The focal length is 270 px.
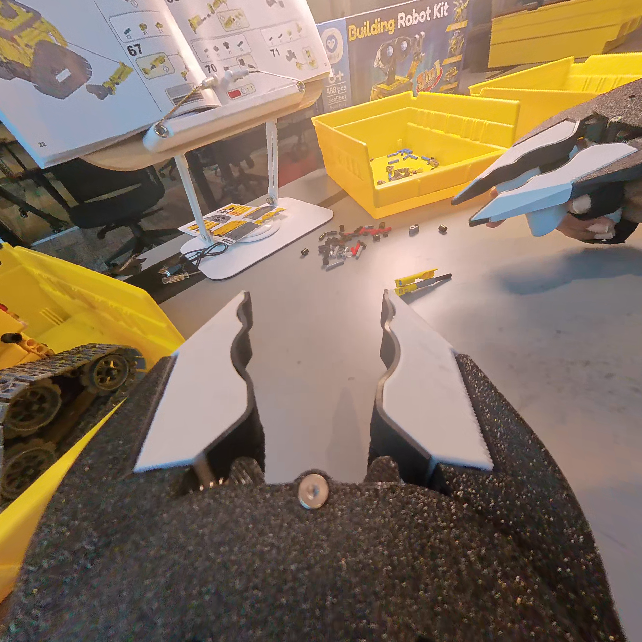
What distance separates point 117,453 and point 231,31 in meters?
0.430

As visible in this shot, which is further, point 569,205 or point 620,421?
point 569,205

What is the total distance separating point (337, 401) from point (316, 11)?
67.7cm

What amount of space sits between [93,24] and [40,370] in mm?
285

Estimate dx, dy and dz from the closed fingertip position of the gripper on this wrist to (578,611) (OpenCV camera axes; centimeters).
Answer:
(4.0, 5.9, -11.1)

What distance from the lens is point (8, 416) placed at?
0.172 m

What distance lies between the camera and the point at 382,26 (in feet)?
1.590

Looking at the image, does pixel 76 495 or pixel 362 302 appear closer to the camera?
pixel 76 495

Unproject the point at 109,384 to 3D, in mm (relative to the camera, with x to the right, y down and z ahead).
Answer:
(-184, 56, 235)

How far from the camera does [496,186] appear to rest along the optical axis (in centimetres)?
24.9

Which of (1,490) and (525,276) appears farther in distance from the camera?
(525,276)

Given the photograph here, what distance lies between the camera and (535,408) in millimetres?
182

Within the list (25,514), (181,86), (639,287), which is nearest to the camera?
(25,514)

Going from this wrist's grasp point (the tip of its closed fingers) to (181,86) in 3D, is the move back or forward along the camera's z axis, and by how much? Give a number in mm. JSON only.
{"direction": "forward", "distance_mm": 110}

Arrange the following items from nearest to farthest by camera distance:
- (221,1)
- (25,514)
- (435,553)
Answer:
1. (435,553)
2. (25,514)
3. (221,1)

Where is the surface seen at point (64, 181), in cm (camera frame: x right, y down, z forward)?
(-160.9, -87.3, 168.9)

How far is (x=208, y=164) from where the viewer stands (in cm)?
210.9

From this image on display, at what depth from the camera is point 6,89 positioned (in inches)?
8.04

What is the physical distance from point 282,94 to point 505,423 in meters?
0.404

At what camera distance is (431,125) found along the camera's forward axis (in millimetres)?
502

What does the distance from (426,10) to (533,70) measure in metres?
0.220

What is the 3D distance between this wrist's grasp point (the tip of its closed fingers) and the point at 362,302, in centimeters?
14.1

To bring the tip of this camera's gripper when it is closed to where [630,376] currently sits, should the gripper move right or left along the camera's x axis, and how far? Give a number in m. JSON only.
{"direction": "right", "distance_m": 0.213}

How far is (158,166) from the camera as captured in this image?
360.4cm

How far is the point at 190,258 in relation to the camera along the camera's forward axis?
412 mm

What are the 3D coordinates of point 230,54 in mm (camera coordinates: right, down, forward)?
(-101, -299, 302)

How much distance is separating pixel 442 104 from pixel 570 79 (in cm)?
25.5
